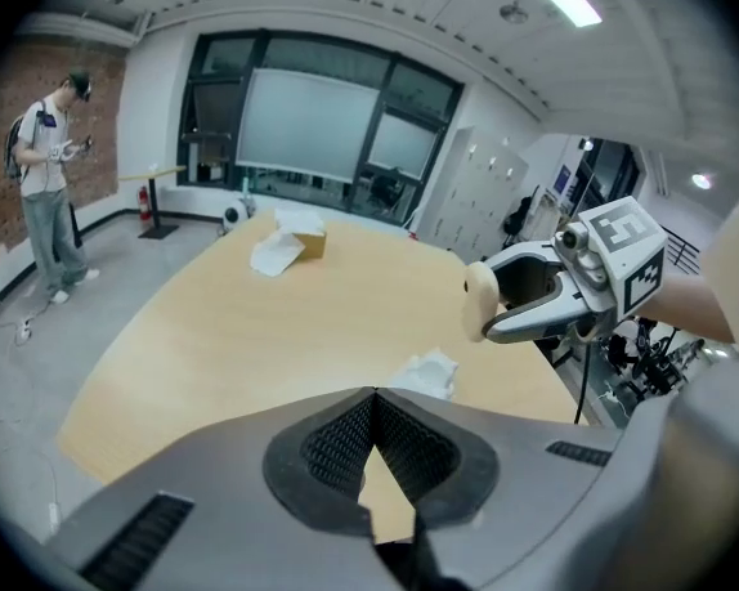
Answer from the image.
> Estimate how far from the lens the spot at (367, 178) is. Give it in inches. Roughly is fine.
92
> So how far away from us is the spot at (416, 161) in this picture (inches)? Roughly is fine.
88
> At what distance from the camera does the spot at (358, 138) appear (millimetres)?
1986
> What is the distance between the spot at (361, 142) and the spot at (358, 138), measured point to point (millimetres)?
57
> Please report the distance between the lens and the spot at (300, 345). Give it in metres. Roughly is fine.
0.29
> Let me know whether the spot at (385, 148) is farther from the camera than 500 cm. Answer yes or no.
No.
